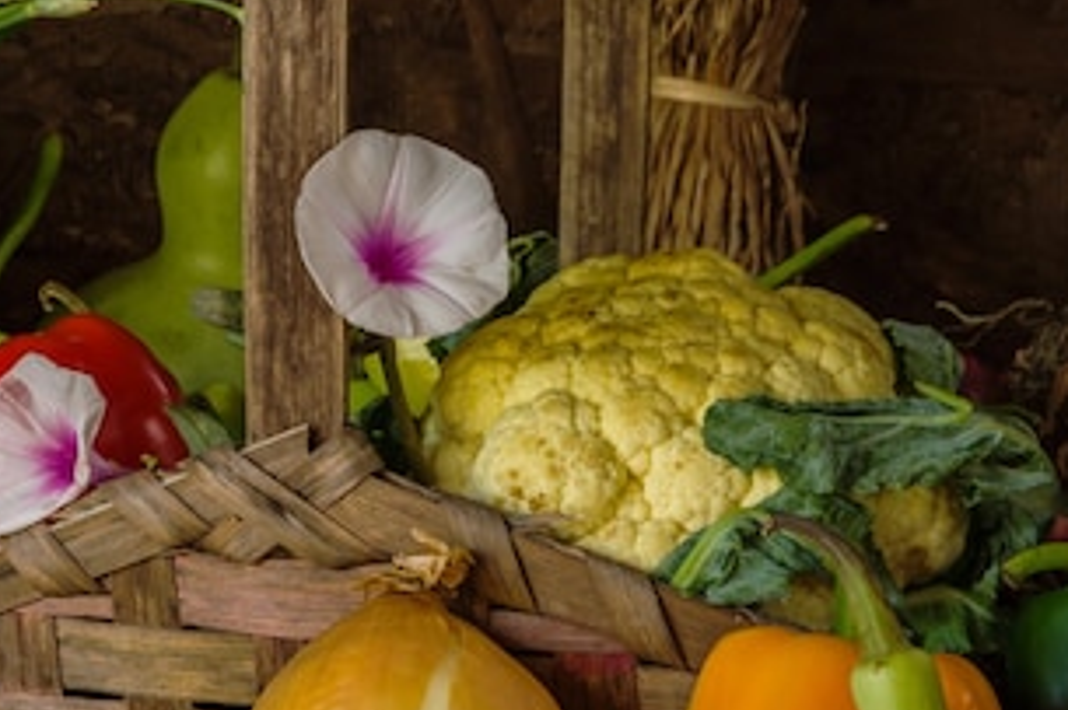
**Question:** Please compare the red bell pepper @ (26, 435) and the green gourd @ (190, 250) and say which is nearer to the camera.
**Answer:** The red bell pepper, by the look of it.

